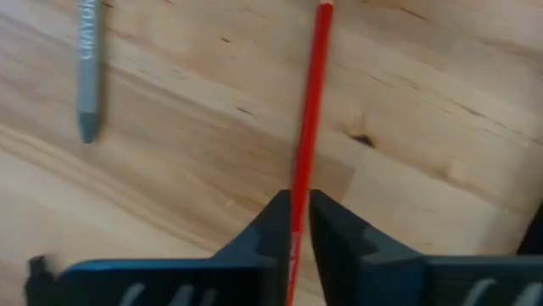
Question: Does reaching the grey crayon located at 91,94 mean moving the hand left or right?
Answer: Left

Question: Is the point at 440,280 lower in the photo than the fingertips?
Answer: Yes

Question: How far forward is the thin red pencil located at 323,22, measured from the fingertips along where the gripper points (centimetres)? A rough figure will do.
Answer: 4 centimetres

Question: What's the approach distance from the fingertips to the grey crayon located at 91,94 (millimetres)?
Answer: 34 millimetres

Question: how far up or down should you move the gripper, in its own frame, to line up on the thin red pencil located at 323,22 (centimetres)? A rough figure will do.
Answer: Up: 7 centimetres

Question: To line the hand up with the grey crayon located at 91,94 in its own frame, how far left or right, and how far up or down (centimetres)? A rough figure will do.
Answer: Left: 10 centimetres, up: 4 centimetres

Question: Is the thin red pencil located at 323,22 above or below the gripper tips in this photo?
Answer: Above

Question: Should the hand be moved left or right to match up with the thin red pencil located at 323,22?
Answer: Right

